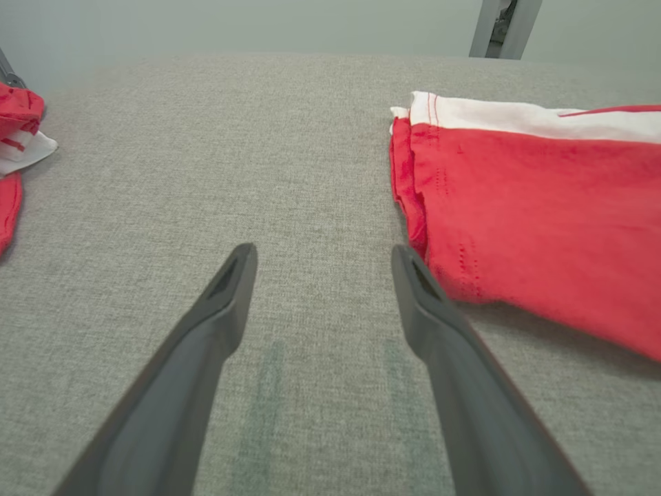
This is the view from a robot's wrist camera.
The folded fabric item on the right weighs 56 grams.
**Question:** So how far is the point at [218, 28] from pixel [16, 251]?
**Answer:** 61 cm

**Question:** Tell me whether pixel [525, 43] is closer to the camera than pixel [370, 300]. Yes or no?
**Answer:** no

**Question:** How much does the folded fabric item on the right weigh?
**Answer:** 56 grams.

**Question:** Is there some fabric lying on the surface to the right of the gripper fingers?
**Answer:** Yes, there is.

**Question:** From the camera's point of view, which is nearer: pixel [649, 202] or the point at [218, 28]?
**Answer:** pixel [649, 202]

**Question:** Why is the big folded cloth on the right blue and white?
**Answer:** It isn't blue and white; the cloth on the right is red and white.

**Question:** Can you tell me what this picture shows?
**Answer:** Two dark gripper fingers reach over a grey woven-looking surface, with a folded red and white cloth on the right and part of another cloth at the left edge.

